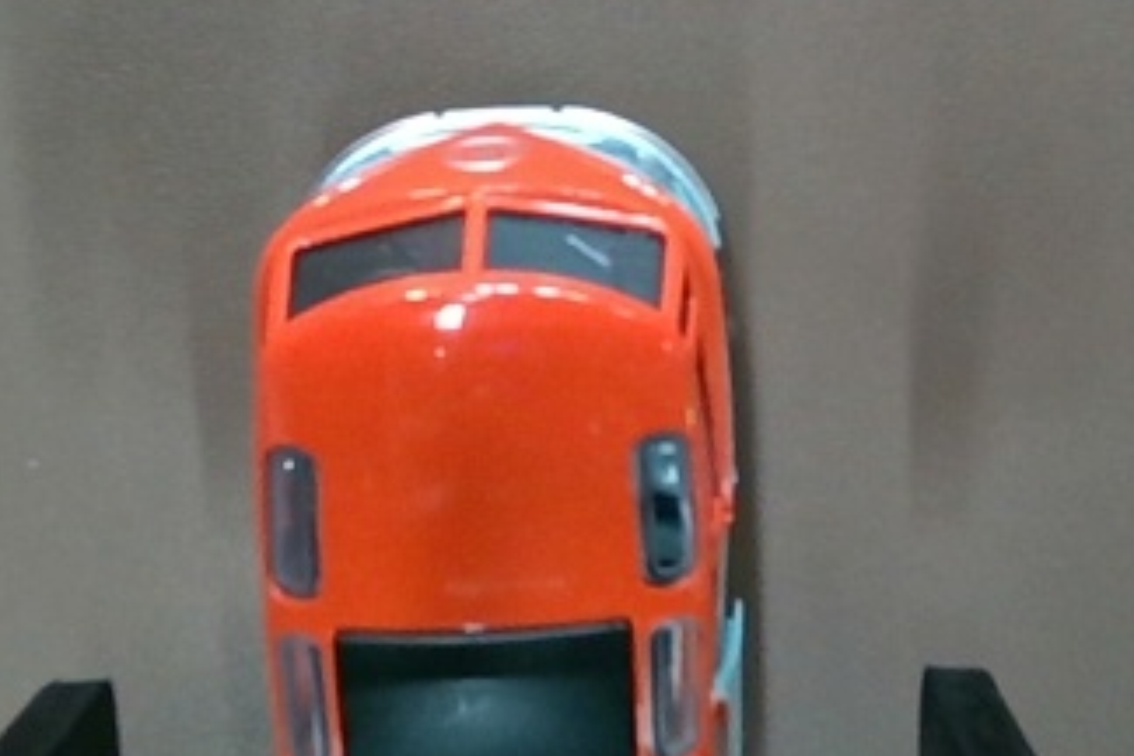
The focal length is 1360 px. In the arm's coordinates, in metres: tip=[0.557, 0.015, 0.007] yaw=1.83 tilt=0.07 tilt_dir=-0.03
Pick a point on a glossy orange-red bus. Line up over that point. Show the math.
Glossy orange-red bus: pixel (498, 404)
Spot straight below the gripper: (527, 703)
Offset right in the picture ≈ 0.001 m
Offset up in the picture ≈ 0.048 m
Picture right, in the arm's axes = (cos(yaw), sin(yaw)) = (cos(1.83), sin(1.83)) = (-0.256, 0.967)
Picture up, in the arm's axes = (-sin(yaw), cos(yaw)) = (-0.967, -0.256)
Move = offset right × picture right + offset up × picture up = 0.001 × (-0.256, 0.967) + 0.048 × (-0.967, -0.256) = (-0.047, -0.011) m
Target = tip + move = (0.557, 0.015) + (-0.047, -0.011) = (0.510, 0.004) m
Distance to move = √((-0.047)² + (-0.011)²) = 0.048 m
Lined up to begin with (within 0.02 m)? 0.048 ≥ 0.02, so no
